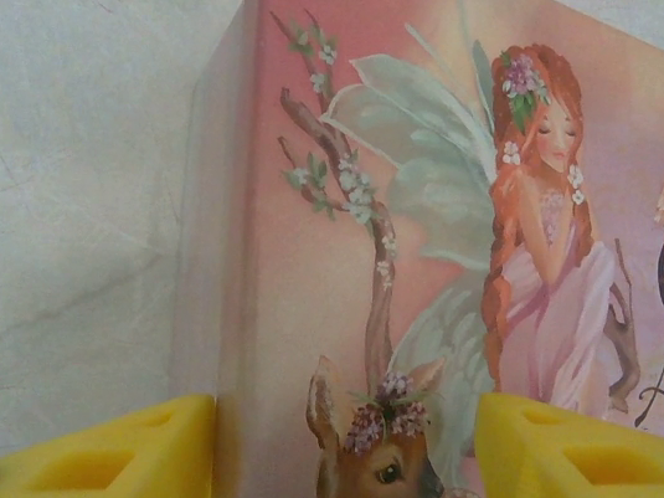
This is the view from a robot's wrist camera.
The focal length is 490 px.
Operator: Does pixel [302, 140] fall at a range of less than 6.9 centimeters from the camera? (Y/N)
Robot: N
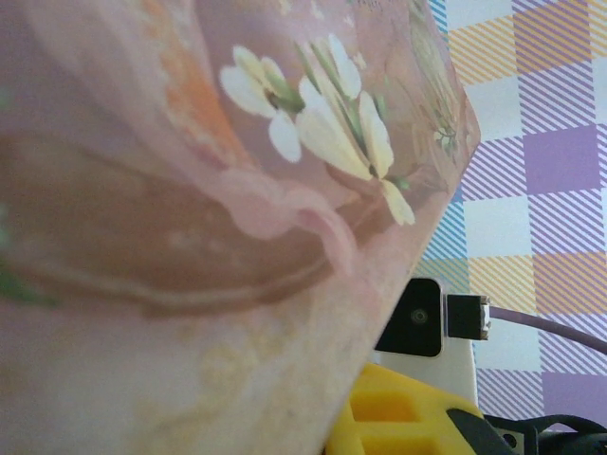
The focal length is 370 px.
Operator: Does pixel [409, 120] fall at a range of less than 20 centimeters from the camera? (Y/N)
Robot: Y
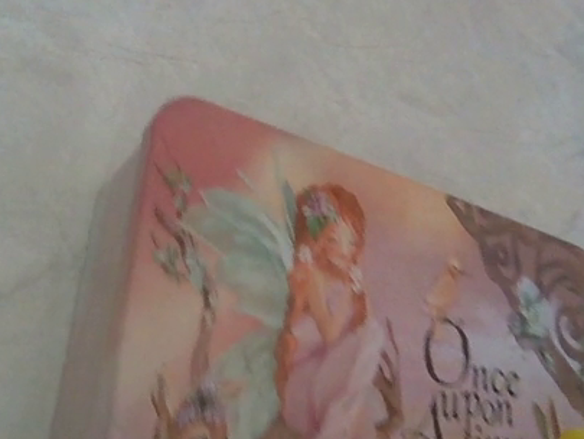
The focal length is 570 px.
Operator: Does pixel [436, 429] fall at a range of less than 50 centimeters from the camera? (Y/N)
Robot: Y
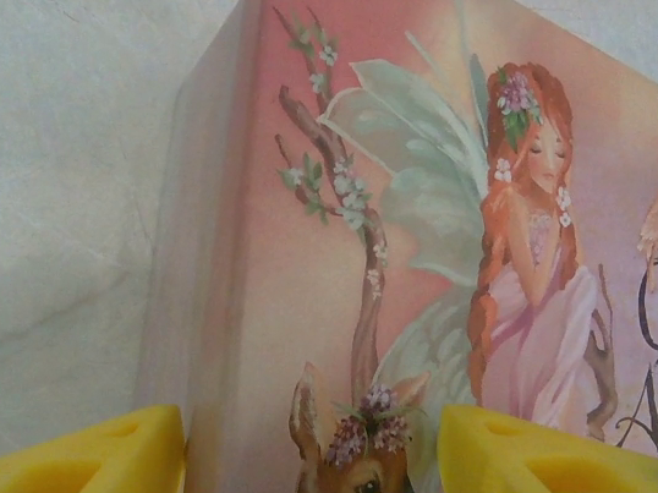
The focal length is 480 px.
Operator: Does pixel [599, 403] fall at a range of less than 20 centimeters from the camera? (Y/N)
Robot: Y
